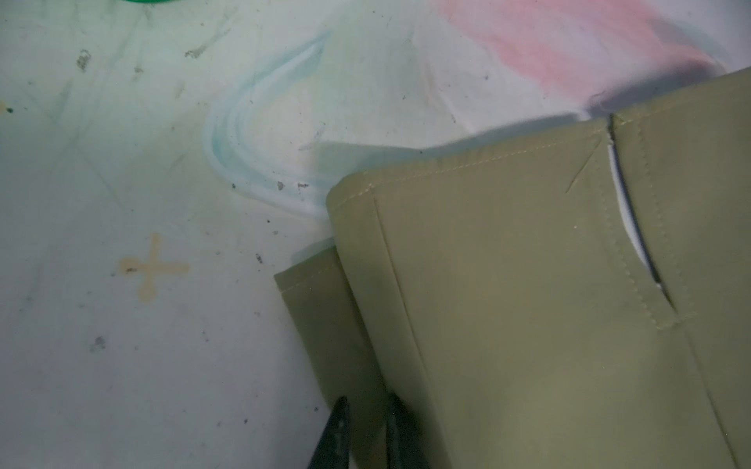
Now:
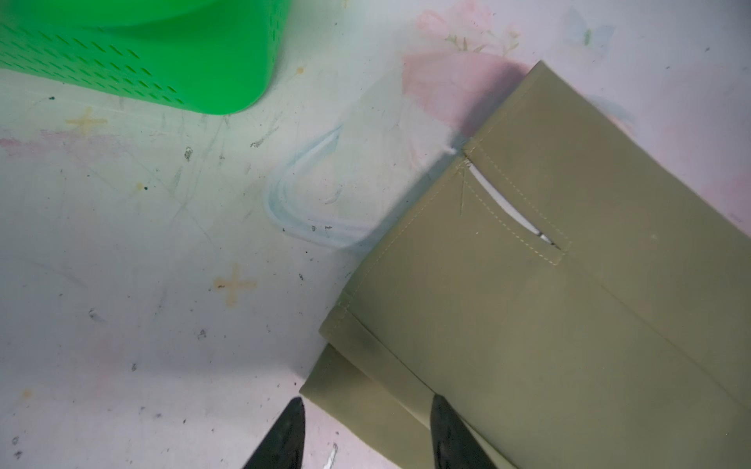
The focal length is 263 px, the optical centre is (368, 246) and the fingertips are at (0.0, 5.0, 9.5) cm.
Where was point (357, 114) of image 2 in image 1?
[350, 19]
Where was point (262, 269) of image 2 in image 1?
[198, 245]
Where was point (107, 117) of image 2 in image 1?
out of view
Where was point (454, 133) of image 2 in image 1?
[490, 58]
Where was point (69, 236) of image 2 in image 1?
out of view
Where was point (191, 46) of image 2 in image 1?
out of view
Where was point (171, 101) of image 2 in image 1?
out of view
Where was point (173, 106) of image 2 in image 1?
out of view
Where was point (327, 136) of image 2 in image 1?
[305, 48]
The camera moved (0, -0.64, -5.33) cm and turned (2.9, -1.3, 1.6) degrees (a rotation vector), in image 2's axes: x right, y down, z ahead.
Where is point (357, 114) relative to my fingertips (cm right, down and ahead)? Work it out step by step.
Same point in image 1: (350, 19)
Lens distortion: small
Corrected for the turn = (350, 19) rotated by (-2.9, 1.3, -1.6) degrees = (351, 42)
Disparity in y = 42 - 114 = -72 px
Pixels from centre = 42 - 246 = -204 px
Depth = (focal length · move down - pixels from centre · move ahead) / disparity = (263 · (-0.64) - (-204) · (-5.33)) / (-72) = (-168.32 - 1087.32) / (-72) = -1255.64 / (-72) = 17.4 cm
Right of the camera ≈ -0.8 cm
Down from the camera ≈ -8.2 cm
From the fingertips = (right, down, depth) - fingertips = (-0.8, -8.2, 17.4) - (0.0, 5.0, 9.5) = (-0.8, -13.2, 7.9) cm
Between the fingers? no
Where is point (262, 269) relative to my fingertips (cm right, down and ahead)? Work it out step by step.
Same point in image 1: (198, 245)
Lens distortion: small
Corrected for the turn = (198, 245) rotated by (-2.9, 1.3, -1.6) degrees = (206, 263)
Disparity in x = 206 - 262 = -56 px
Pixels from centre = 206 - 368 = -162 px
Depth = (focal length · move right - pixels from centre · move ahead) / disparity = (263 · 0 - (-162) · (-5.33)) / (-56) = (0 - 863.46) / (-56) = -863.46 / (-56) = 15.4 cm
Right of the camera = (x - centre x) · depth / focal length = (262 - 368) · 15.4 / 263 = -6.2 cm
Down from the camera = (y - centre y) · depth / focal length = (269 - 246) · 15.4 / 263 = 1.3 cm
From the fingertips = (right, down, depth) - fingertips = (-6.2, 1.3, 15.4) - (0.0, 5.0, 9.5) = (-6.2, -3.7, 5.9) cm
Between the fingers? no
